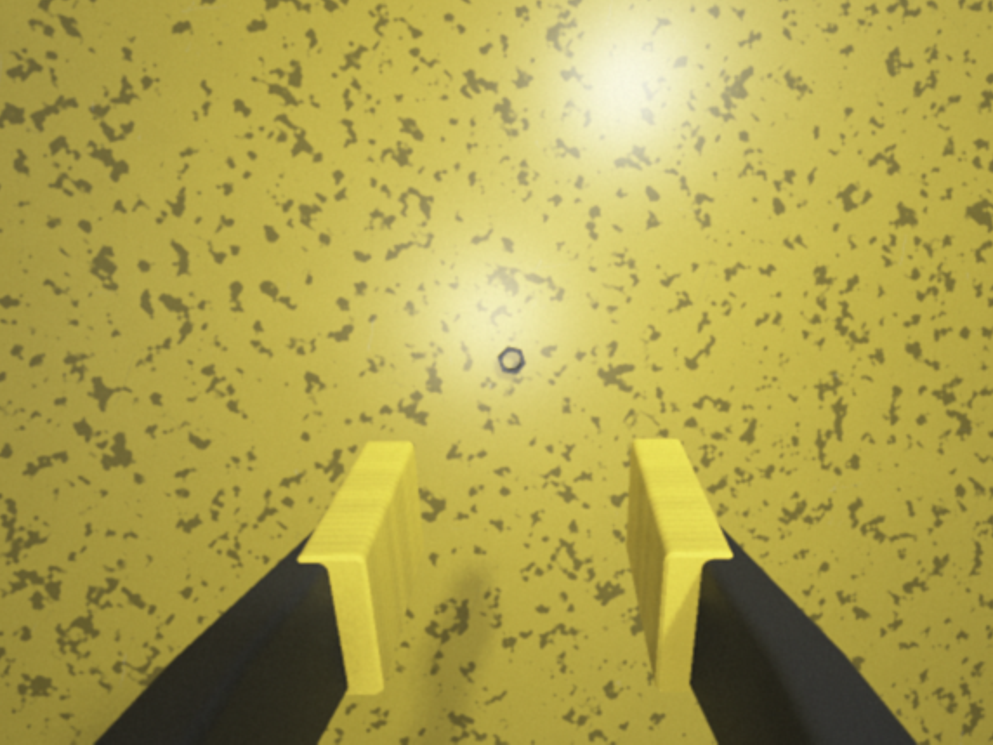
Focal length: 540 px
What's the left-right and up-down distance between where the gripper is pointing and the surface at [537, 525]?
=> 0.2 centimetres right and 7.5 centimetres down
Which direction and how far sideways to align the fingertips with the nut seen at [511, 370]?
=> 0.8 centimetres left
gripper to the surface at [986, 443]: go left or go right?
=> right
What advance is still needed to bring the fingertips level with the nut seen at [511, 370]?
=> 9.7 centimetres
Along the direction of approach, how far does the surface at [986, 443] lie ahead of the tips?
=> 11.1 centimetres
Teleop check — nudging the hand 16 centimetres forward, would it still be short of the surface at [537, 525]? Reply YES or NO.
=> NO
